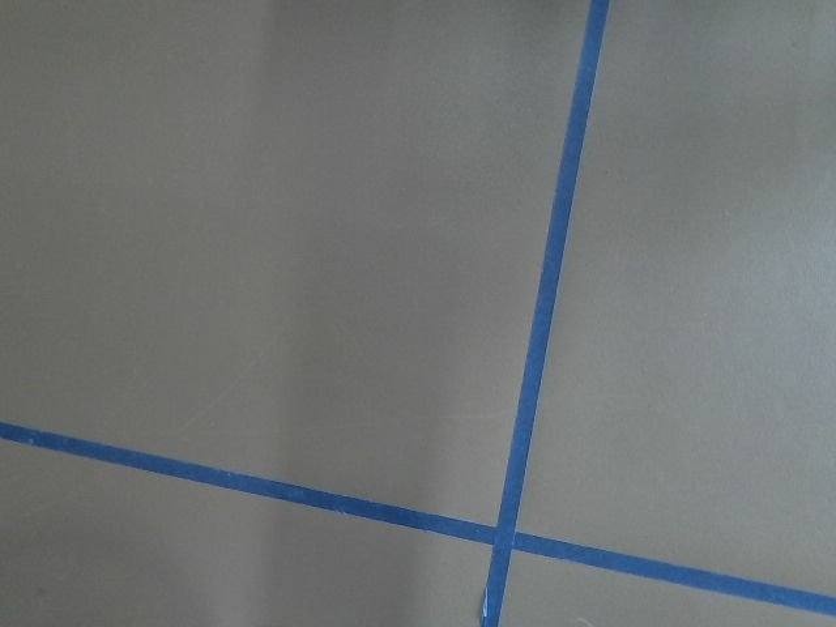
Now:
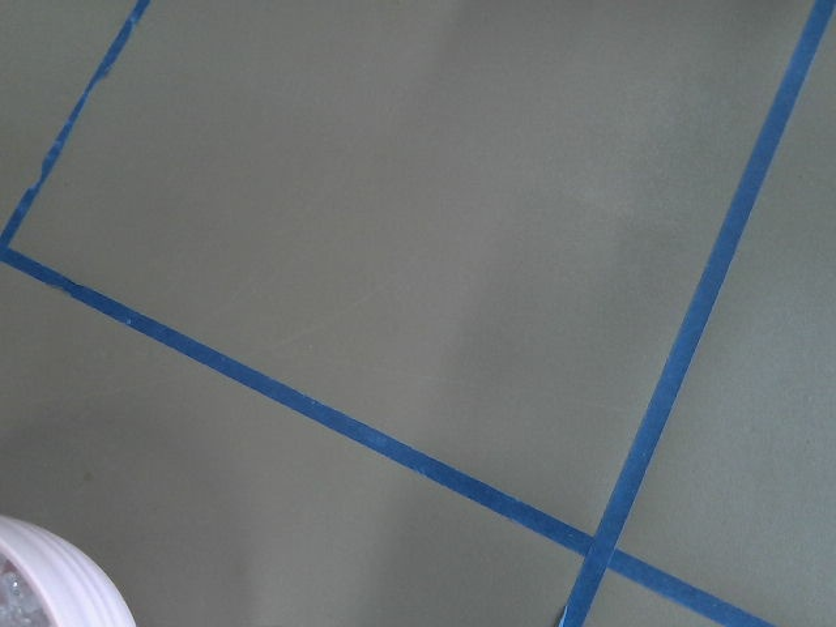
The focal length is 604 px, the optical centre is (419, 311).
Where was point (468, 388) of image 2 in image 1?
[363, 428]
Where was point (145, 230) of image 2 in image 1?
[18, 348]
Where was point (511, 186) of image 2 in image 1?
[357, 231]
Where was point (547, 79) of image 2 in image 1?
[366, 117]
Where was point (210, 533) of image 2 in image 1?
[170, 611]
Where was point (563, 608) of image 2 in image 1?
[484, 590]
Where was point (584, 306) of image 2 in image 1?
[446, 330]
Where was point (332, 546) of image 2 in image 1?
[281, 593]
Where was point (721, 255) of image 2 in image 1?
[553, 258]
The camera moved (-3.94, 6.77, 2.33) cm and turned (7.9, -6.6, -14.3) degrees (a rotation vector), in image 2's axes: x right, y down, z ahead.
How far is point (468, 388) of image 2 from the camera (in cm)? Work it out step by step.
In image 1: (363, 428)
Lens distortion: small
With the camera's turn undone = (363, 428) rotated by (-7.9, 6.6, 14.3) degrees = (393, 506)
Shift in y = 506 - 388 = 118 px
Pixels from centre = 506 - 311 = 195 px
Depth = (focal length × move down - pixels from centre × move ahead) / shift = (604 × 6.77 - 195 × 2.33) / 118 = (4089.08 - 454.35) / 118 = 3634.73 / 118 = 30.8 cm
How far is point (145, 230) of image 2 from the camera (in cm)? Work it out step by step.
In image 1: (18, 348)
Lens distortion: small
With the camera's turn undone = (18, 348) rotated by (-7.9, 6.6, 14.3) degrees = (102, 340)
Shift in y = 340 - 230 = 110 px
Pixels from centre = 340 - 311 = 29 px
Depth = (focal length × move down - pixels from centre × move ahead) / shift = (604 × 6.77 - 29 × 2.33) / 110 = (4089.08 - 67.57) / 110 = 4021.51 / 110 = 36.6 cm
